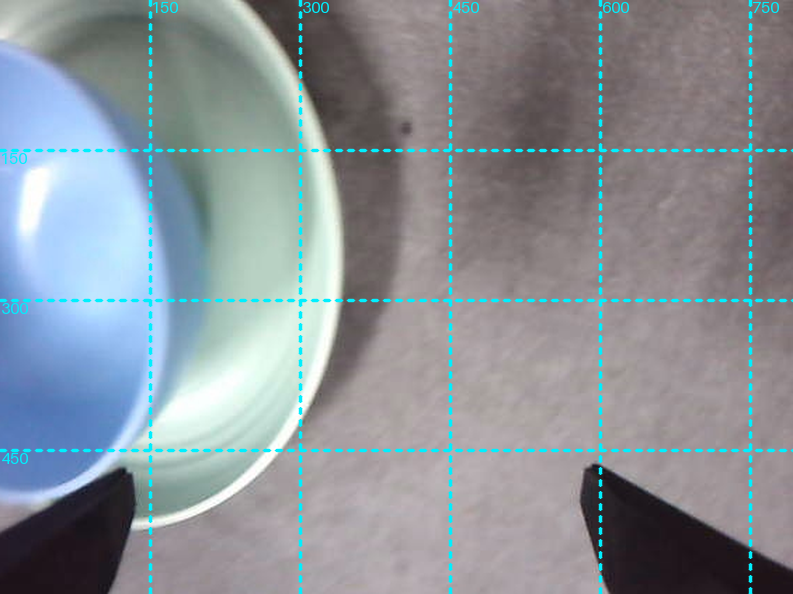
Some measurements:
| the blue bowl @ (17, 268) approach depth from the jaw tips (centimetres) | 13.0 |
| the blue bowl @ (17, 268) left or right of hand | left |
